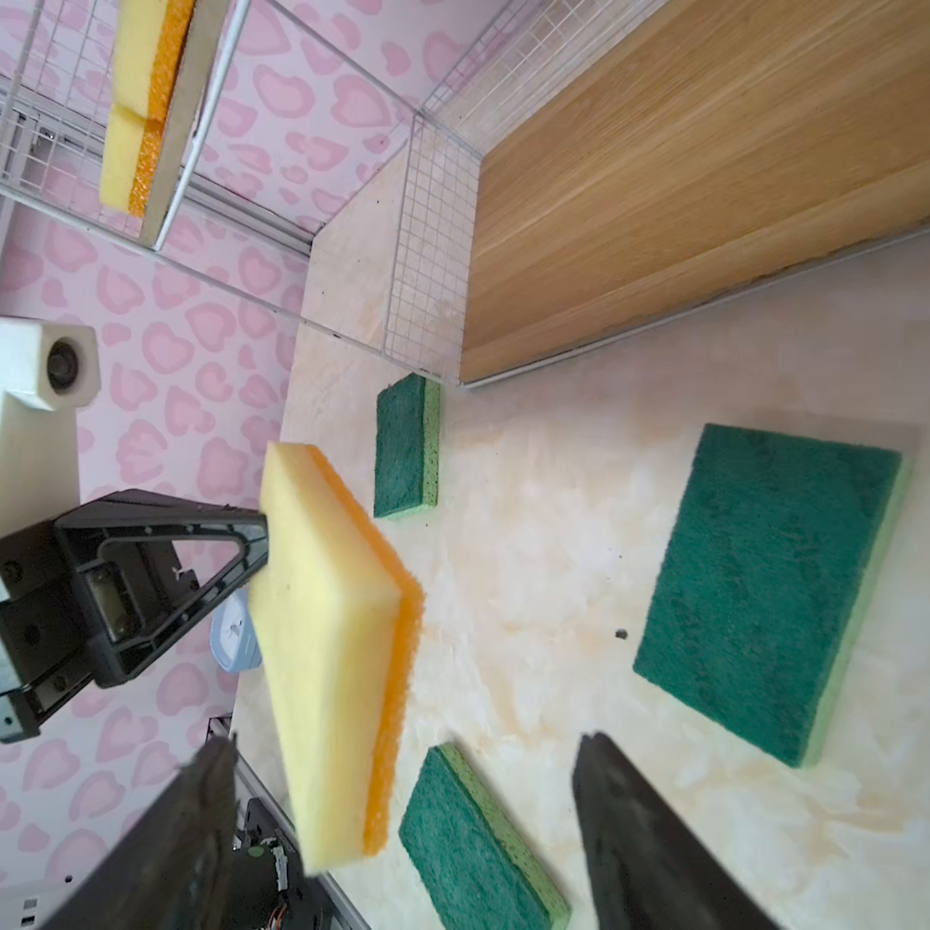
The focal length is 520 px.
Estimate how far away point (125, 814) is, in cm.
73.0
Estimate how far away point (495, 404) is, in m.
0.394
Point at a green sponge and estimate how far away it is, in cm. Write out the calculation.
Pixel: (781, 531)
Edge pixels: (720, 724), (809, 438)
Size in the image = sqrt((809 - 720)^2 + (724 - 438)^2) = 300 px
Actual size: about 11.3 cm
Distance = focal length * actual size / size in the image = 520 * 11.3 / 300 = 19.6 cm
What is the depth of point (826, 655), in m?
0.187
